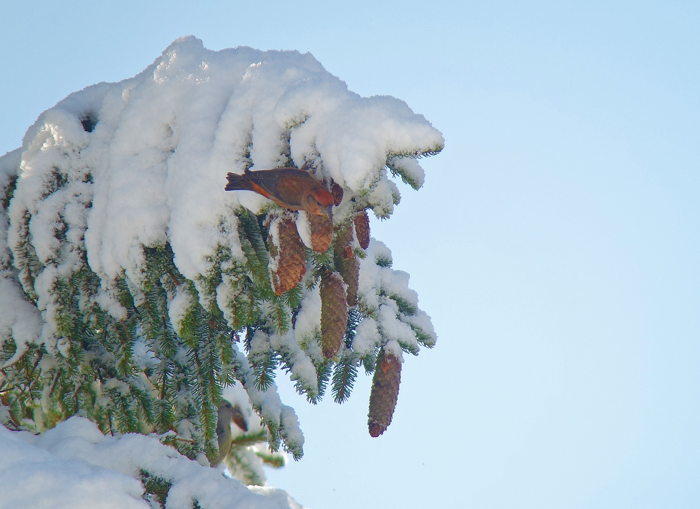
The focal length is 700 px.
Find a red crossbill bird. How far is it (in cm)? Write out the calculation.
Position in the image: (286, 189)
Opposite edges: (227, 175), (332, 200)
Span in pixels = √((332 - 227)² + (200 - 175)²) = 108 px
Actual span ≈ 13.5 cm
Distance from the camera = focal length × actual span / span in pixels = 700 × 13.5 / 108 = 87.5 cm
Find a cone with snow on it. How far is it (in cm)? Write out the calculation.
Position in the image: (332, 313)
Opposite edges: (331, 357), (333, 272)
Span in pixels = √((333 - 331)² + (357 - 272)²) = 85 px
Actual span ≈ 12.8 cm
Distance from the camera = focal length × actual span / span in pixels = 700 × 12.8 / 85 = 105.4 cm
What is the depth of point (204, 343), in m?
1.25
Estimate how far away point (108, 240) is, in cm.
108.6
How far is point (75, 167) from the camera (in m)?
1.23
